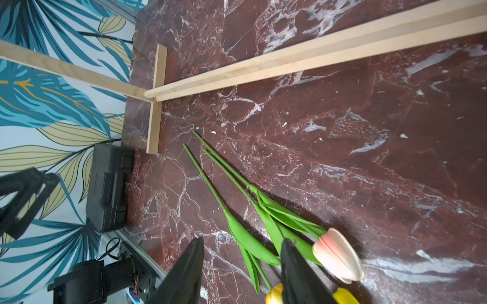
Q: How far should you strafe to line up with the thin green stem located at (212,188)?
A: left by 5.1 centimeters
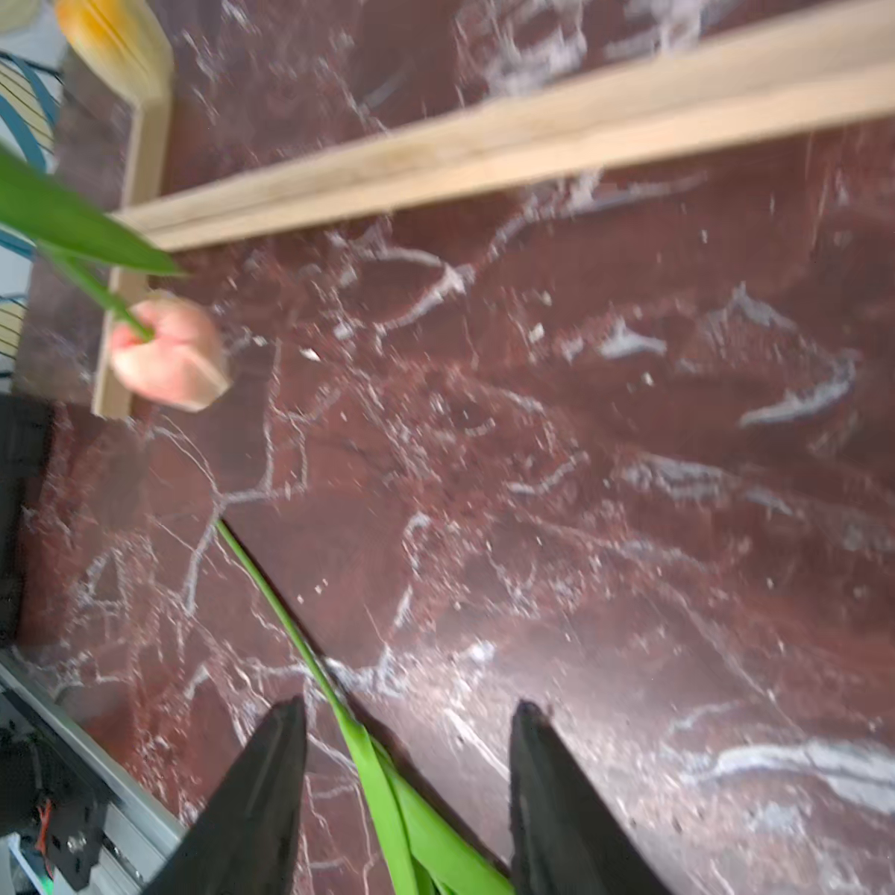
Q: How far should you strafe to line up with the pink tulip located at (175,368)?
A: left by 7.7 centimeters
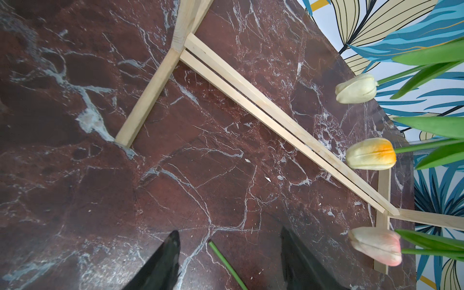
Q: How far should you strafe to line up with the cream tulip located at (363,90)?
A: right by 16.1 centimeters
